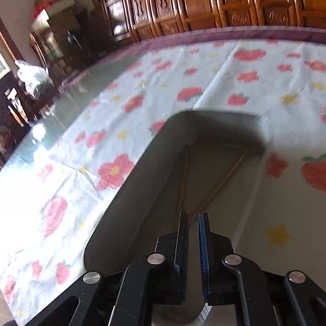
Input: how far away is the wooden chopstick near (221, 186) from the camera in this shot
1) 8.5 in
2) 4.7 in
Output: 1
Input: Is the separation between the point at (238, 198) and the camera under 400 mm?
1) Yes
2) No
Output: 1
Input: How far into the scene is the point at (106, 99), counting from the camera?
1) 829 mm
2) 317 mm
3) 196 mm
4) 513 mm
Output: 4
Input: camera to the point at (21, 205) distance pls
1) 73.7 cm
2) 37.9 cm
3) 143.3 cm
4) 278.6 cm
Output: 2
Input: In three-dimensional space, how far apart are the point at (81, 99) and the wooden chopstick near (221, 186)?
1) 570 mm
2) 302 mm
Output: 1
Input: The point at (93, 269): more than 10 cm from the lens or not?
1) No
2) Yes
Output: 2
